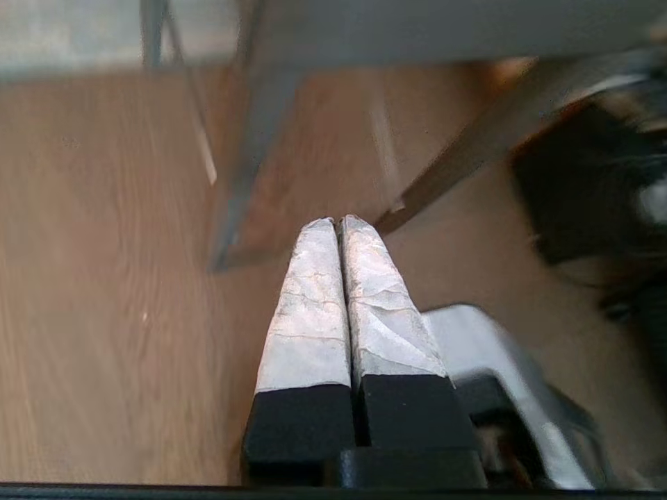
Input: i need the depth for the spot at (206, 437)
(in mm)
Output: 729 mm
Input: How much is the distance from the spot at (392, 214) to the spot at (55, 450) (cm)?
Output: 67.4 cm
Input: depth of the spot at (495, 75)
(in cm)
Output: 118.8 cm
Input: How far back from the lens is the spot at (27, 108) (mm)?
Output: 758 mm
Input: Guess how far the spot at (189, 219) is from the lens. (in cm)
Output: 81.0 cm
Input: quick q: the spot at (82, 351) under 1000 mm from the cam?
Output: yes
